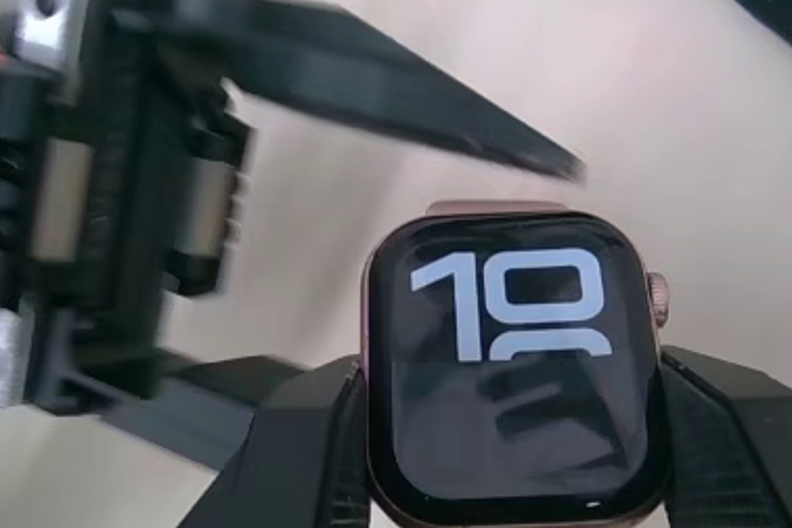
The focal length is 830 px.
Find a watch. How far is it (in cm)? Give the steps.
Pixel: (512, 317)
Edge pixels: (365, 373), (659, 368)
Span in pixels = √((659 - 365)² + (373 - 368)²) = 294 px
True span ≈ 3.4 cm
Distance from the camera = focal length · true span / span in pixels = 830 · 3.4 / 294 = 9.6 cm
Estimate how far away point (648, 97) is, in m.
0.197
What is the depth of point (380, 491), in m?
0.093
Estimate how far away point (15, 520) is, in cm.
29.7
